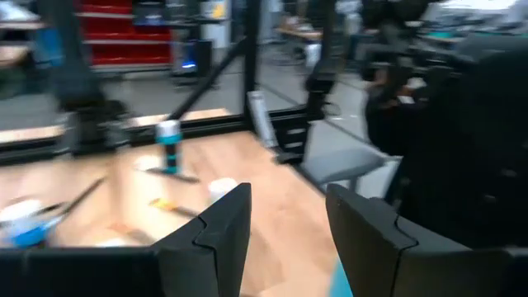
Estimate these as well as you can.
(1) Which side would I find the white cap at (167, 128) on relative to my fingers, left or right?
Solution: left
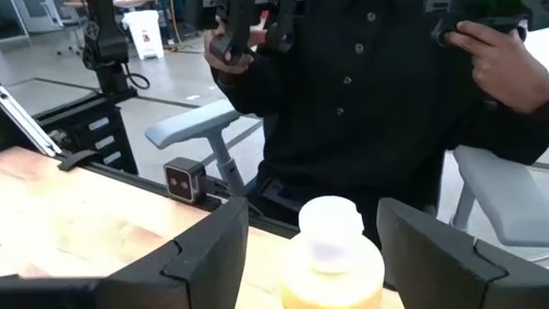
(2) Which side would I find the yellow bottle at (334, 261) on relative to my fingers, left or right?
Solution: right
